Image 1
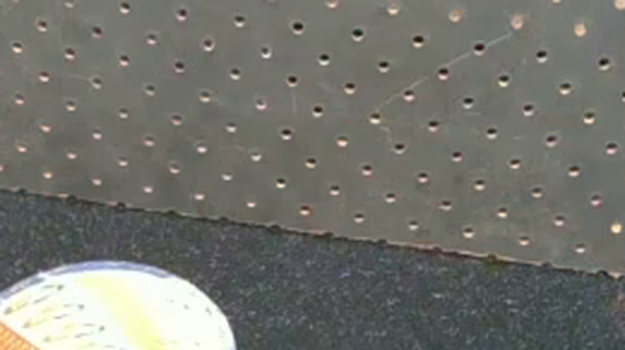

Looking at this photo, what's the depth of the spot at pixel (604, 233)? 37.5 centimeters
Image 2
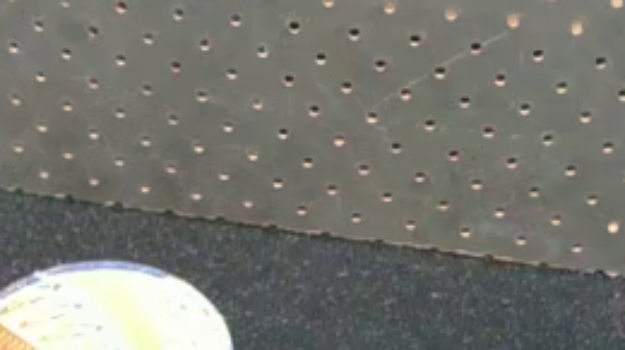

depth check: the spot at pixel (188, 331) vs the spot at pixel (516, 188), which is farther The spot at pixel (516, 188)
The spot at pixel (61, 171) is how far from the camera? 38.4 centimeters
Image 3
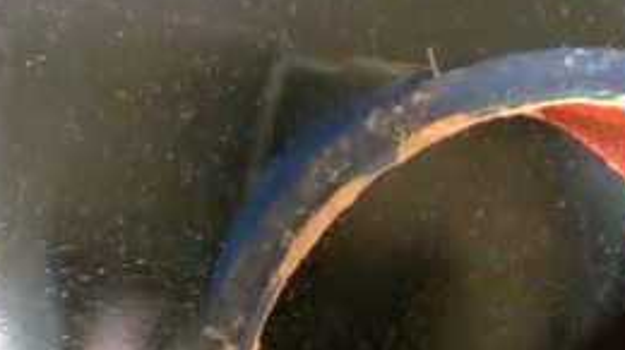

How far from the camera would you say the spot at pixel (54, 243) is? 14.4 centimeters
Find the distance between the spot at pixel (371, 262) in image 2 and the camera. 37.3 centimeters
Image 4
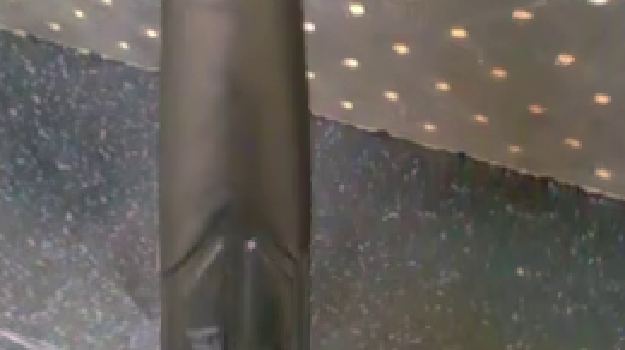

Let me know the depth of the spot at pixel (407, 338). 23.9 centimeters
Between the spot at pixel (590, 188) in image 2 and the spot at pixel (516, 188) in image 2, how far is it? 3.2 centimeters
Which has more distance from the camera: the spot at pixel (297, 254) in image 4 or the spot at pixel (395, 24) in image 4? The spot at pixel (395, 24) in image 4
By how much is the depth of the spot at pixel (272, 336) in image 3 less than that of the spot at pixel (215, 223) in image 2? 24.1 centimeters
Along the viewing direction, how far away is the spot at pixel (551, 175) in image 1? 36.3 centimeters
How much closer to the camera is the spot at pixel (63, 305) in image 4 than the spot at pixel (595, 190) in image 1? 11.9 centimeters
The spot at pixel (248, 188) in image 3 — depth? 14.5 centimeters
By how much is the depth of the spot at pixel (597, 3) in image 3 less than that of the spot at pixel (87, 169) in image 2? 23.4 centimeters
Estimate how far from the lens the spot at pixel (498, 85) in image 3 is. 9.5 centimeters
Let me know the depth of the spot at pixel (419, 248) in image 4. 24.9 centimeters
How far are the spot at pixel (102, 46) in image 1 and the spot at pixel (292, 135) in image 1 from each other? 9.6 centimeters
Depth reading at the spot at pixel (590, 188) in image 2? 36.4 centimeters
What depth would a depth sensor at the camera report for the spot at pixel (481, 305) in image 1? 35.6 centimeters
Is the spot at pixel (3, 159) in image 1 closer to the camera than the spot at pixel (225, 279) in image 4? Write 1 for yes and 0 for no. 0
